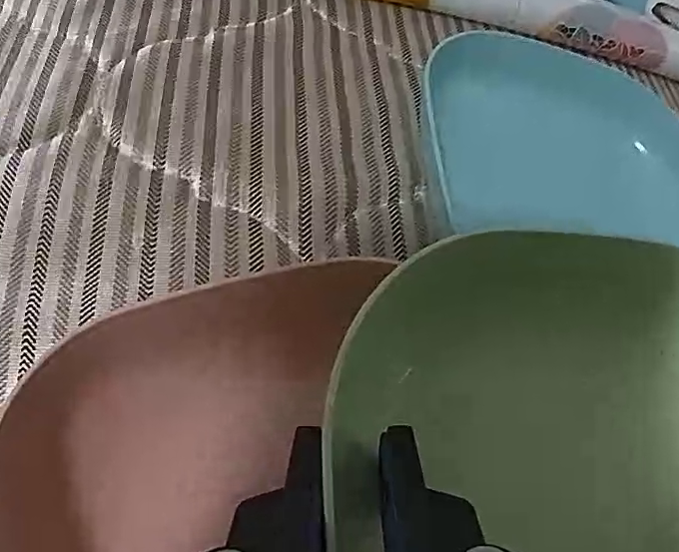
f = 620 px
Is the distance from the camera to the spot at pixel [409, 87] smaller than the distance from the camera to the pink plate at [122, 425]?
no
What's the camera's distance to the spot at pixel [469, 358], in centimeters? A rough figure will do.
14
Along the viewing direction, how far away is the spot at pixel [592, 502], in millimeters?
140
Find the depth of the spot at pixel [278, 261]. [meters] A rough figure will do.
0.18
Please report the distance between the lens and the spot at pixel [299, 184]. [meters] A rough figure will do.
0.20
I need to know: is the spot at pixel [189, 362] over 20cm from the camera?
no
